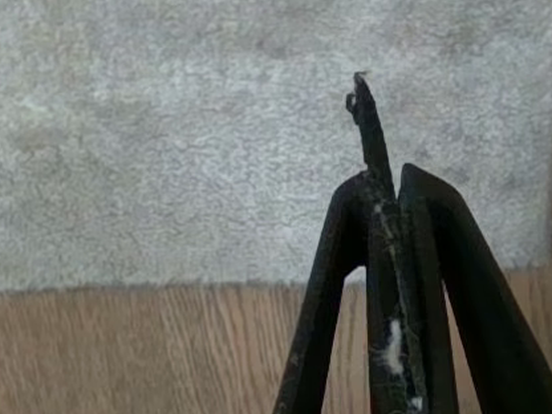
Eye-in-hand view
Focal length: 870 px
How much farther into the scene does the spot at 55,398 lie than the spot at 37,48? I need it in centimeters.
9.3cm
The spot at 224,348 further away than the spot at 336,154? Reply YES or NO.
YES
How far do you reckon the spot at 171,63 is from the spot at 336,154? I need it in centimeters.
9.8cm
Distance of the spot at 171,63 from the lens? I need it in centimeters.
45.0cm
the depth at the spot at 167,289? I need it in centimeters.
51.0cm
